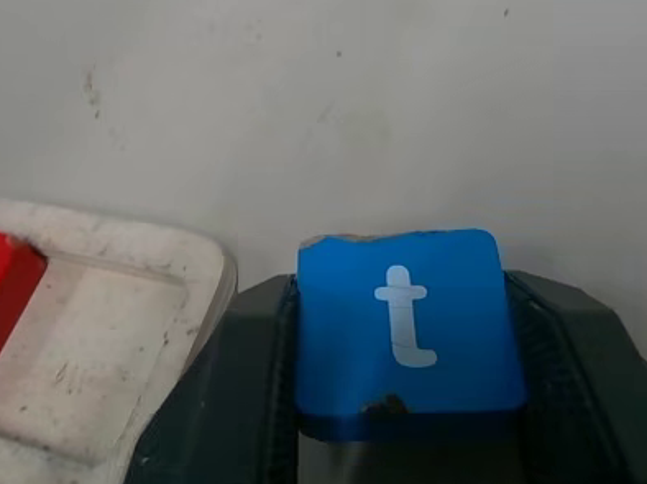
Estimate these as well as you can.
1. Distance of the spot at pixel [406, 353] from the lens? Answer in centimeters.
~8.6cm
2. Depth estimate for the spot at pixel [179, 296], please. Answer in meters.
~0.113m
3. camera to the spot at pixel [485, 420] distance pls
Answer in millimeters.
~83mm
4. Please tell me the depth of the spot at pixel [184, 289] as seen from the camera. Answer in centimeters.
~11.3cm
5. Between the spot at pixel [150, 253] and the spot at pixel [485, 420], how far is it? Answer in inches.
~2.6in
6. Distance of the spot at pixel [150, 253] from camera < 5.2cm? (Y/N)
N
